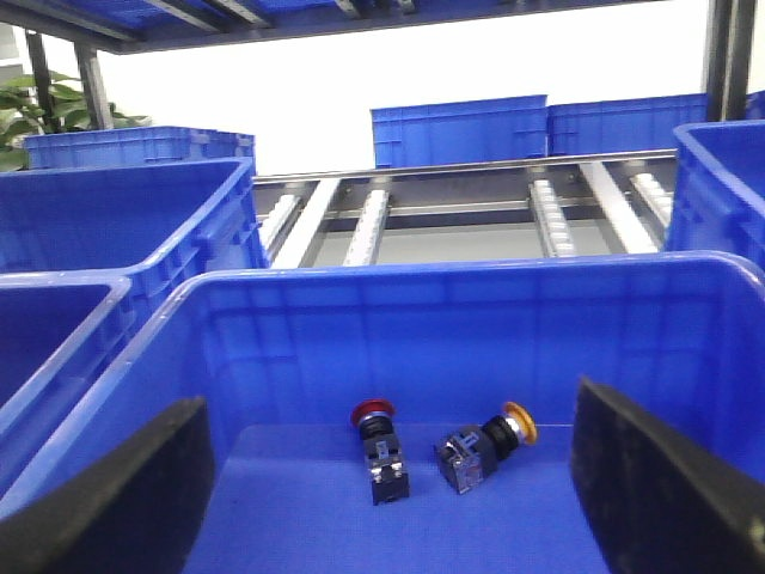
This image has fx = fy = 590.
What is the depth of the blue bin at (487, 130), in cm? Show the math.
True size ≈ 41.7 cm
Edges: (375, 140), (545, 125)
Apparent size = √((545 - 375)² + (140 - 125)²) = 171 px
Depth = focal length · true size / apparent size = 590 · 41.7 / 171 = 143.9 cm
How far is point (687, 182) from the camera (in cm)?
63.7
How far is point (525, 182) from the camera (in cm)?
110.3
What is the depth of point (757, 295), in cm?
38.7
